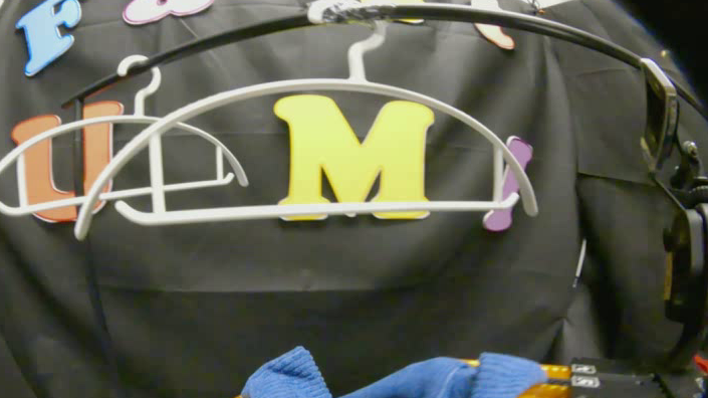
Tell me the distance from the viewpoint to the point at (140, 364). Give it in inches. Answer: 19.1in
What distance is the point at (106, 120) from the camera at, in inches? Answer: 8.8in
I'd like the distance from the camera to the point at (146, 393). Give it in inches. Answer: 19.4in
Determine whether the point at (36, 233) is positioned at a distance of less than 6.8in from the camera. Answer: no
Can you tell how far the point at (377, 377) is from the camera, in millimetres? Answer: 683mm
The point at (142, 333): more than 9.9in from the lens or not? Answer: yes
